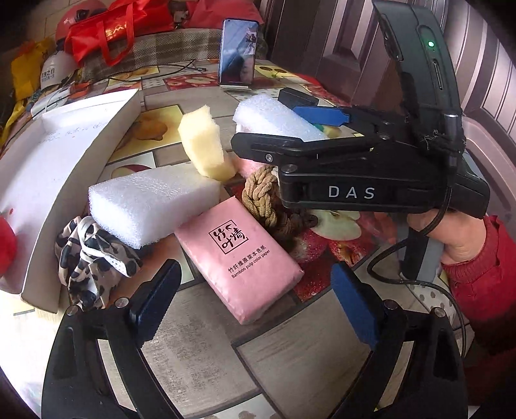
Question: Set the gripper width for the yellow sponge at <203, 145>: how wide is it? Answer in a sentence.
Answer: The breadth of the yellow sponge at <203, 145> is about 2.5 cm.

Question: Please tell me the depth of the pink tissue pack at <239, 258> as seen from the camera. Answer in a sentence.
Answer: The camera is separated from the pink tissue pack at <239, 258> by 11.0 cm.

Question: what's the real distance the leopard-print cloth at <87, 255> to the yellow sponge at <203, 145>
Answer in a sentence.
Answer: The estimated distance from the yellow sponge at <203, 145> to the leopard-print cloth at <87, 255> is 10.6 cm.

